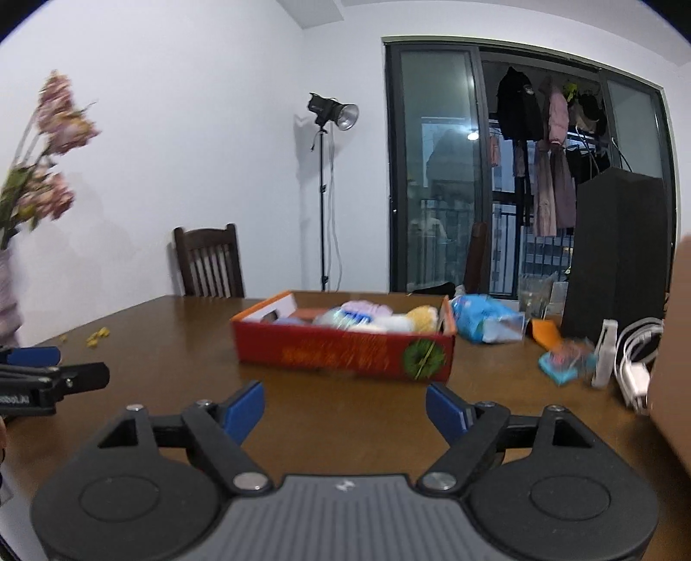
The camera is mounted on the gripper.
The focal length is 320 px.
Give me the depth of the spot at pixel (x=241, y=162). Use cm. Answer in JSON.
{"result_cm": 139}
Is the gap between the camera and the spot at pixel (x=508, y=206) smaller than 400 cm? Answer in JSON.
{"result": true}
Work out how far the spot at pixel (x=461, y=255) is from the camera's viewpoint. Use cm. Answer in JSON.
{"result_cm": 213}
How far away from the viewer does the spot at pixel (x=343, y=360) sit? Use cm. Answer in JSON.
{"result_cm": 44}
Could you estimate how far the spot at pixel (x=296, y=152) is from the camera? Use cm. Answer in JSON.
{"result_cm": 196}
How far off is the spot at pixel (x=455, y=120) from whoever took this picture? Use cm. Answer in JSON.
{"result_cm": 182}
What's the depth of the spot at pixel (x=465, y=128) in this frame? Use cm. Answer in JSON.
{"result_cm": 183}
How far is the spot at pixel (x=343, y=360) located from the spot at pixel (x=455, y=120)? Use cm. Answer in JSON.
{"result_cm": 209}
